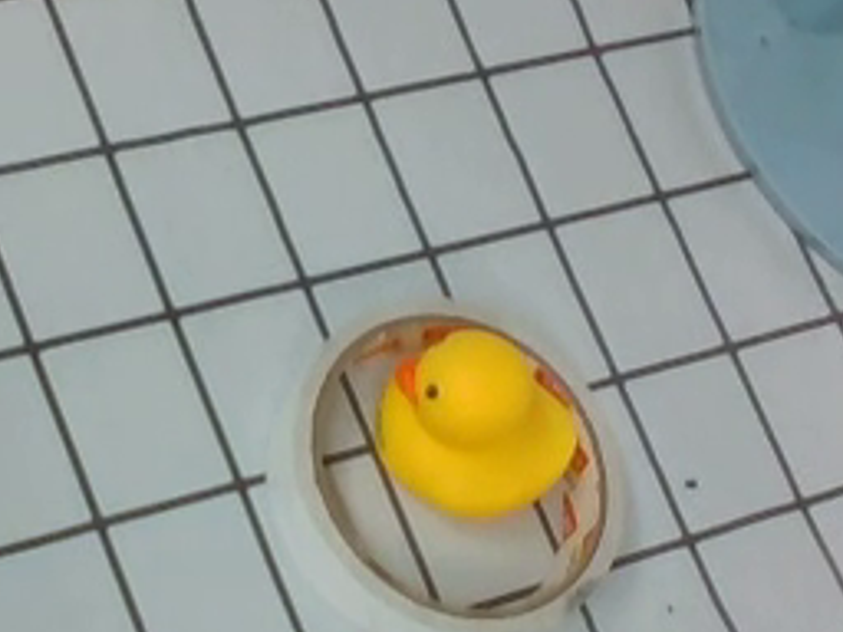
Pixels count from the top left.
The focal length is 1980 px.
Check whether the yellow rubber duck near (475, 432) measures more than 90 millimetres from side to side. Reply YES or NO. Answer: NO.
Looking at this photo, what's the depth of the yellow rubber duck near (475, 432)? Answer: 478 millimetres.
